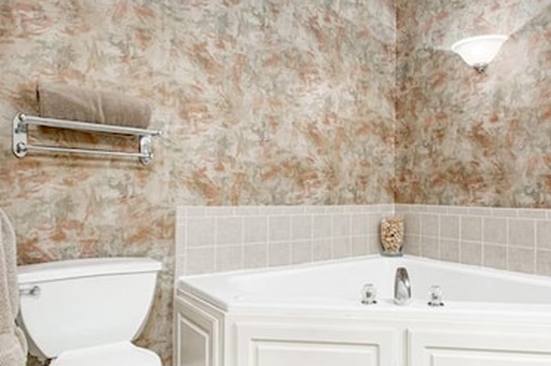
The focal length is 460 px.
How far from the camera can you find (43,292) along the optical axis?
197 cm

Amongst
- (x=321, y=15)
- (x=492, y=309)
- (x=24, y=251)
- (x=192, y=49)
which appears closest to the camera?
(x=492, y=309)

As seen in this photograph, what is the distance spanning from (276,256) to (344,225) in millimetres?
565

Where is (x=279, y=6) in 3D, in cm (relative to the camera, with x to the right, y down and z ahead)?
(4, -111, 292)

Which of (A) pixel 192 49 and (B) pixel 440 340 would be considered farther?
(A) pixel 192 49

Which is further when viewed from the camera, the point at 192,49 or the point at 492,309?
the point at 192,49

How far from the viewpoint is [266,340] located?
1971 millimetres

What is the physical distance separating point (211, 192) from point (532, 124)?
1.87m

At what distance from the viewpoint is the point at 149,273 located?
2.20m

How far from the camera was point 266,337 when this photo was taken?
6.46ft

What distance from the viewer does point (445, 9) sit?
10.0 feet

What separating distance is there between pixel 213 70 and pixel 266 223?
946mm

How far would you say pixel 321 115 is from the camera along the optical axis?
309cm

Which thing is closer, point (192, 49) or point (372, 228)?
point (192, 49)

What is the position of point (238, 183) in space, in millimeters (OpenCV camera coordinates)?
(-203, 3, 2766)

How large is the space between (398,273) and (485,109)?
136 cm

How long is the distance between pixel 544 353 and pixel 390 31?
8.29 ft

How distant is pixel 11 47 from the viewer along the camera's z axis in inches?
86.2

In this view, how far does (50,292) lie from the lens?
6.50ft

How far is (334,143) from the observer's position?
3.14 metres

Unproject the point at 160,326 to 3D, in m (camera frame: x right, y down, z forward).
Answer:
(-0.58, 0.75, 2.52)

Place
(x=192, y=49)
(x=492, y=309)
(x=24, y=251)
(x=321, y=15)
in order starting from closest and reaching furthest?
(x=492, y=309) → (x=24, y=251) → (x=192, y=49) → (x=321, y=15)

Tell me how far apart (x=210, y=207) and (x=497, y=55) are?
6.35 ft
